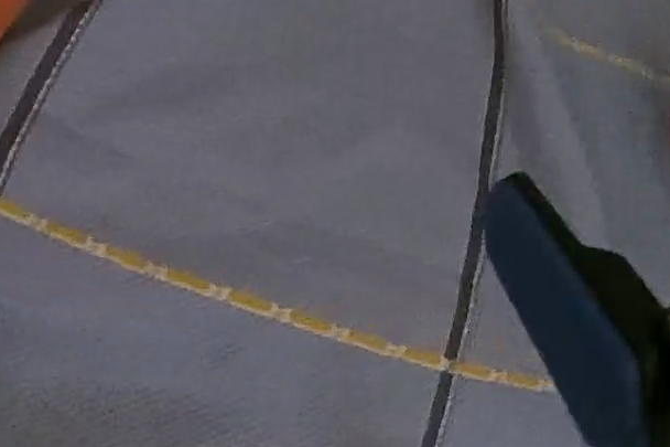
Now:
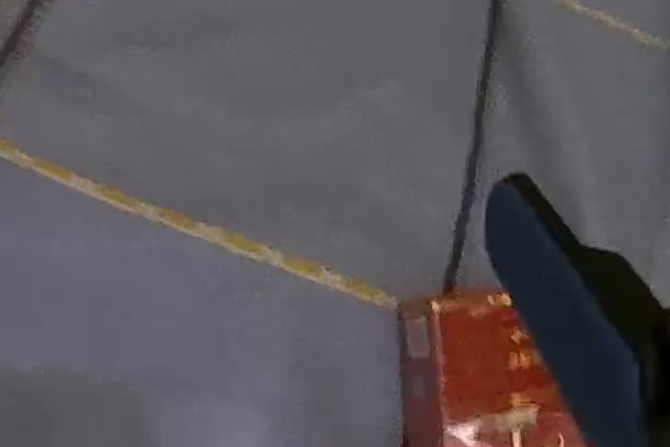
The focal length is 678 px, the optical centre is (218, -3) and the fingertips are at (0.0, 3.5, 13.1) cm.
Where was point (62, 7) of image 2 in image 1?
[71, 74]
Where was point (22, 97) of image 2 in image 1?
[34, 163]
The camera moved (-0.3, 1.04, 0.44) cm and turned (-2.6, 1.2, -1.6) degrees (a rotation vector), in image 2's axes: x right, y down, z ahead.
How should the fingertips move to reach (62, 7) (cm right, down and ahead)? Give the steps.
In image 1: (71, 74)
Lens distortion: small
Without the rotation = (71, 74) rotated by (2.6, -1.2, 1.6) degrees = (55, 39)
Shift in y = 39 - 7 = 32 px
Pixels from centre = 39 - (-3) = 42 px
Depth = (focal length · move down - pixels from centre · move ahead) / shift = (678 · 1.04 - 42 · 0.44) / 32 = (705.12 - 18.48) / 32 = 686.64 / 32 = 21.5 cm
Right of the camera = (x - centre x) · depth / focal length = (62 - 218) · 21.5 / 678 = -4.9 cm
Down from the camera = (y - centre y) · depth / focal length = (7 - (-3)) · 21.5 / 678 = 0.3 cm
Offset = (right, down, depth) - fingertips = (-4.9, 0.3, 21.5) - (0.0, 3.5, 13.1) = (-4.9, -3.2, 8.4) cm
Between the fingers? no
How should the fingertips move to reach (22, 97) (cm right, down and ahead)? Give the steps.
In image 1: (34, 163)
Lens distortion: too large to triangulate
Depth by eye ≈ 20.8 cm
Right of the camera ≈ -6.3 cm
Down from the camera ≈ 3.2 cm
Offset = (right, down, depth) - fingertips = (-6.3, 3.2, 20.8) - (0.0, 3.5, 13.1) = (-6.3, -0.3, 7.7) cm
Between the fingers? no
